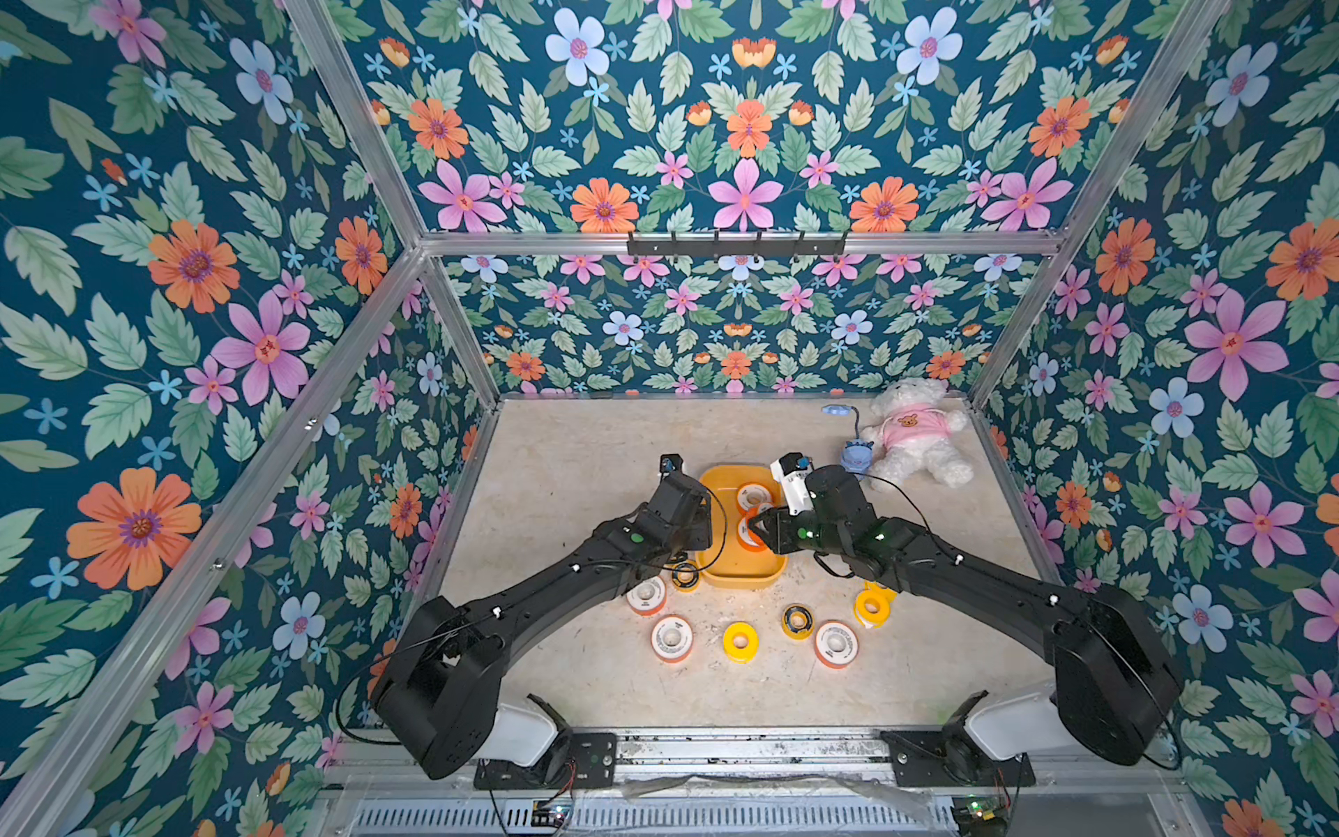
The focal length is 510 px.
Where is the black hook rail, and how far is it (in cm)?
(672, 246), 93.7 cm
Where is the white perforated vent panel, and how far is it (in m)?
(822, 815), 0.713 m
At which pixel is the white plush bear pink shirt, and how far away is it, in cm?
(913, 429), 105.2 cm
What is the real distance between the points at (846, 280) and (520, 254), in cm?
64.4
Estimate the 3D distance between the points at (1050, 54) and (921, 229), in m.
0.283
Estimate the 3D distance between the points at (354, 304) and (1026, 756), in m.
1.235
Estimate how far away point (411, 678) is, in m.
0.453
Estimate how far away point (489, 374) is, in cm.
121.1
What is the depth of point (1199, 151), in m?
0.711
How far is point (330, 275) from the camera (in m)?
0.765
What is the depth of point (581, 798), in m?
0.723
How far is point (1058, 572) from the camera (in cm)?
99.2
